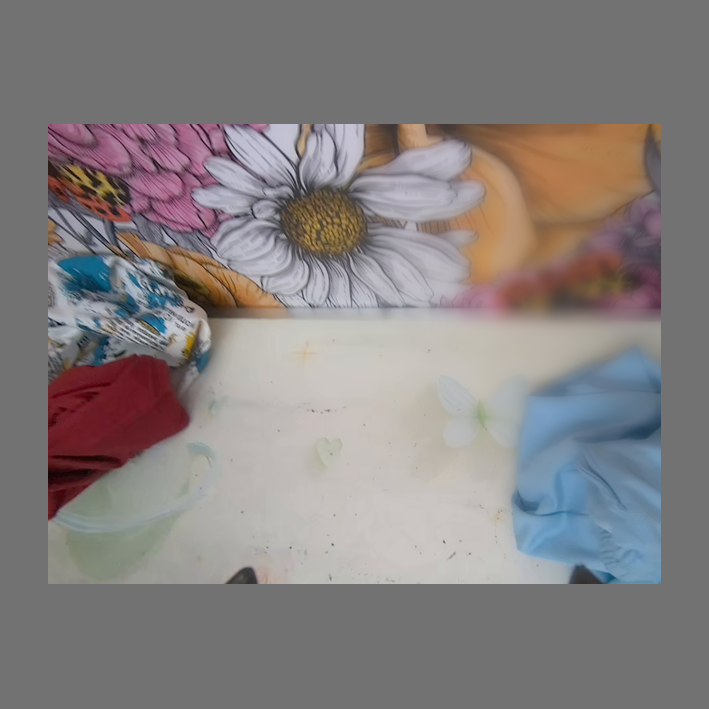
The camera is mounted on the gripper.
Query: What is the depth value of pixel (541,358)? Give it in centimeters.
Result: 35.9
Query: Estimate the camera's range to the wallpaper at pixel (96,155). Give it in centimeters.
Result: 39.2
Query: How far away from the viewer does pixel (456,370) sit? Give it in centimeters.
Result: 39.2
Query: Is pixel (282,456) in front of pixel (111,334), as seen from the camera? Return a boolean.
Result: True
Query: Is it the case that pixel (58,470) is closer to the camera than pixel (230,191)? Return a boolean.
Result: False
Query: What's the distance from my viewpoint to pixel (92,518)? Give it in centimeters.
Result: 50.3
